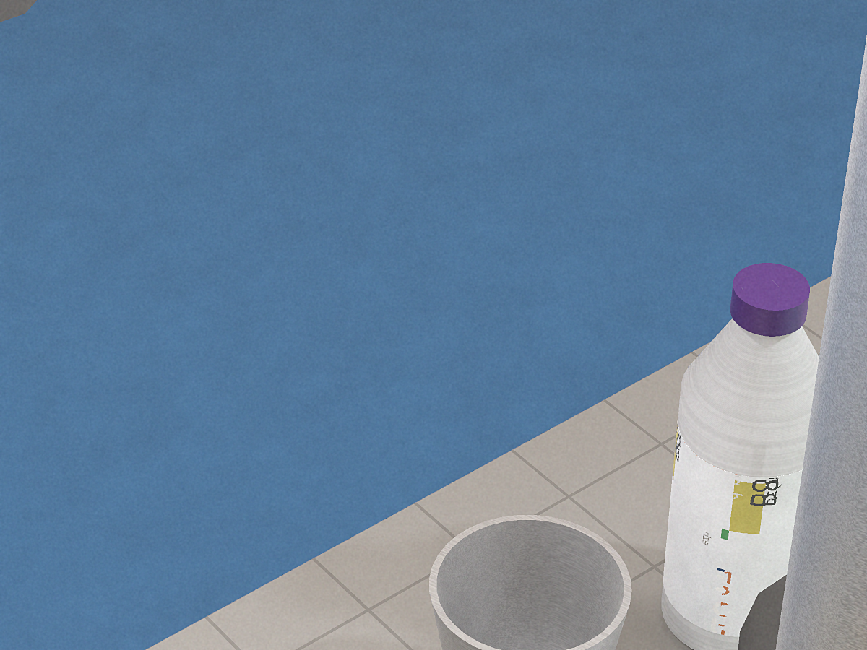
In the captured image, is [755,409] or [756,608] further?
[755,409]

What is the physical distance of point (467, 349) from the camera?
7.112ft

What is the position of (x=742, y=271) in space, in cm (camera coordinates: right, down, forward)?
(12.1, -2.1, 95.4)

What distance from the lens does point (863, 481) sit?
0.668 m

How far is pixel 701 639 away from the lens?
1.034 m

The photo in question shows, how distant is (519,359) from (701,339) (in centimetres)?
16.8

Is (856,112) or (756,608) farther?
(756,608)

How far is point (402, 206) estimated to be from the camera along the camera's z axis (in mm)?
2334

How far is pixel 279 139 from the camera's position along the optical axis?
7.938ft

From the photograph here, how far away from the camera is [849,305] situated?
0.644 m

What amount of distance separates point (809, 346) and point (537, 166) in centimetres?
143.5

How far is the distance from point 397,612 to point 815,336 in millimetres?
280

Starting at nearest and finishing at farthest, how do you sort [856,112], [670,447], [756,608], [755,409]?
[856,112]
[756,608]
[755,409]
[670,447]

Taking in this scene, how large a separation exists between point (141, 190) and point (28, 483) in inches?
16.54

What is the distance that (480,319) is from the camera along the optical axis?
2.201 metres

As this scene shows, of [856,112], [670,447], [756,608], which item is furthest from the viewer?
[670,447]

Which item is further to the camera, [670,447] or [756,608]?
[670,447]

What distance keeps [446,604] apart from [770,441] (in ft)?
0.482

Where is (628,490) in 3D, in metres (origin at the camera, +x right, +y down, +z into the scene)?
(0.090, 0.076, 1.120)

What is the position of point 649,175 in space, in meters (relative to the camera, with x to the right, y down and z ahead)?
(0.211, -0.146, 2.375)

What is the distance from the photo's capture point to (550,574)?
100.7 centimetres

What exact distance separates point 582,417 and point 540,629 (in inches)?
6.44

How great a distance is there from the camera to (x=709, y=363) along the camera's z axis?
966 mm
